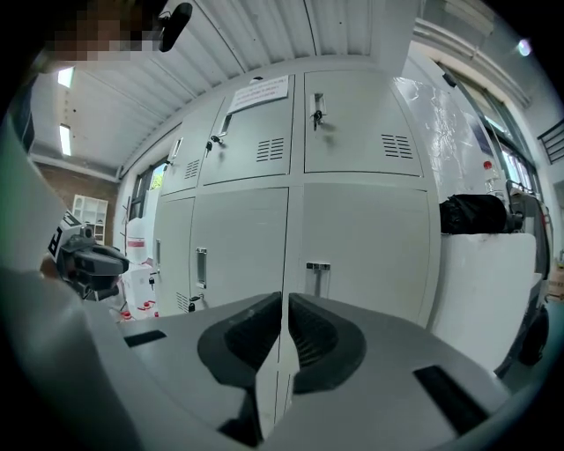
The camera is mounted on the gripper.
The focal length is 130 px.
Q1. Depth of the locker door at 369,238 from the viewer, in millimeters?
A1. Roughly 222 millimeters

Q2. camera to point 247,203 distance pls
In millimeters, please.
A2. Roughly 302 millimeters

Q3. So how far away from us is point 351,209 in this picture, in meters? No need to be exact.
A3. Roughly 0.24 meters

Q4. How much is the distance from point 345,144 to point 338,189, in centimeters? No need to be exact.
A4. Roughly 11 centimeters

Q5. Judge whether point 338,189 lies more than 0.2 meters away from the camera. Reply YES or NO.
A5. YES

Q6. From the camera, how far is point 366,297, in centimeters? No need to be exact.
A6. Roughly 21 centimeters

